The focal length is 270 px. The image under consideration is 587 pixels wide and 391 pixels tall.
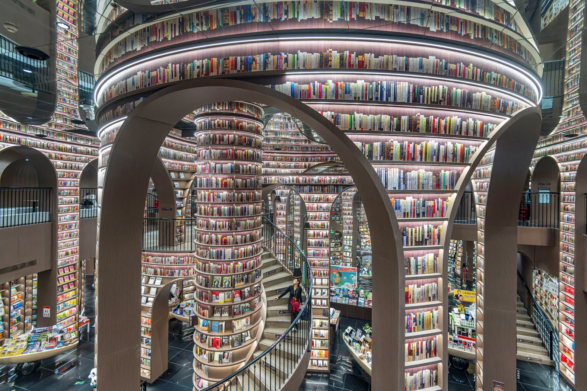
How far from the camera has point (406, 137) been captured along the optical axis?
262cm

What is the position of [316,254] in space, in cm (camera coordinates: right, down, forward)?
(76, 196, 905)

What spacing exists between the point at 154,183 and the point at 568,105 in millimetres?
9211

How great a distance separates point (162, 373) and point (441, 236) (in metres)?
7.57

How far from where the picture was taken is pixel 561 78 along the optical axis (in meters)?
3.85

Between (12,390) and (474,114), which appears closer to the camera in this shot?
(474,114)

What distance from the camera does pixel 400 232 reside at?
2.57m

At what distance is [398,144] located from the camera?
2.58m

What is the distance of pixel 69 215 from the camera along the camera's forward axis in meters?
7.88

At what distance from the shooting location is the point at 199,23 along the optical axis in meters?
2.44

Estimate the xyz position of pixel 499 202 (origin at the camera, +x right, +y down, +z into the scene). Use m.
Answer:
(3.35, 0.11, 4.43)

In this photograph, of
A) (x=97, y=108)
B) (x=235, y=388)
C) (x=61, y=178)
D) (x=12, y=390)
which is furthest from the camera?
(x=61, y=178)

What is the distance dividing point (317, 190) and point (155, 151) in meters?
6.71

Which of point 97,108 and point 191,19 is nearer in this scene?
point 191,19

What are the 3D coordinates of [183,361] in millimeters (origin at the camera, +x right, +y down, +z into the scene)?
(-2963, 4498, 7344)

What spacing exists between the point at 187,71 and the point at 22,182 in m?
11.7

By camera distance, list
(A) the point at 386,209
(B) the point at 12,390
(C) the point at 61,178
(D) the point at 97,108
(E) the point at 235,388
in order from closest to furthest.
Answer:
1. (A) the point at 386,209
2. (D) the point at 97,108
3. (E) the point at 235,388
4. (B) the point at 12,390
5. (C) the point at 61,178

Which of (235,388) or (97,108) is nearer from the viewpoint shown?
(97,108)

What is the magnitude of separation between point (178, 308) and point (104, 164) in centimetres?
797

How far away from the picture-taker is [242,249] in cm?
527

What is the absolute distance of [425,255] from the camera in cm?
269

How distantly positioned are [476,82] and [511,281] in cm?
349

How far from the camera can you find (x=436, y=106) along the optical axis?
255 cm
